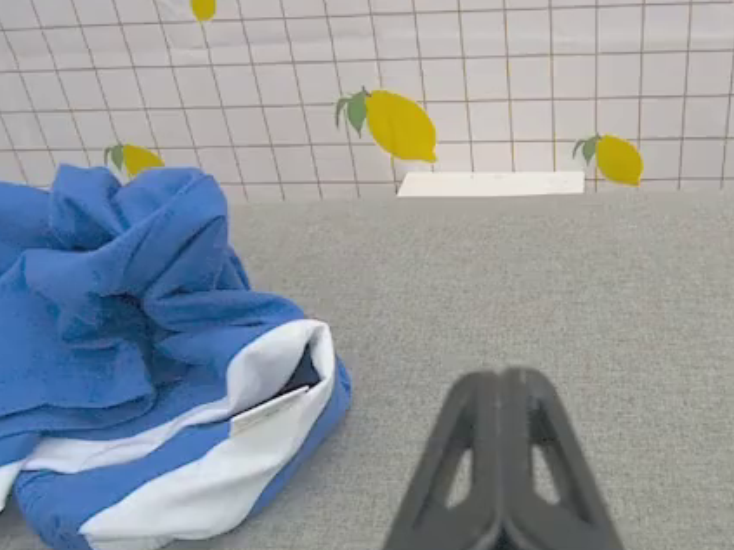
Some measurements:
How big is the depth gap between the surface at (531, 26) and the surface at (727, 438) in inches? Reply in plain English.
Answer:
Looks like 24.5 in.
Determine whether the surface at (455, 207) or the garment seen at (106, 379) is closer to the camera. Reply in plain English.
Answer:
The garment seen at (106, 379), it seems.
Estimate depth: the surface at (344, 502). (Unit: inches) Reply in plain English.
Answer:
Roughly 11.9 in from the viewpoint.
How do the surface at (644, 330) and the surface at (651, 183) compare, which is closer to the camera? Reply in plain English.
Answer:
the surface at (644, 330)
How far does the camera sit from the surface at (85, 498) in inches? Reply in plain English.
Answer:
11.3 in from the camera.
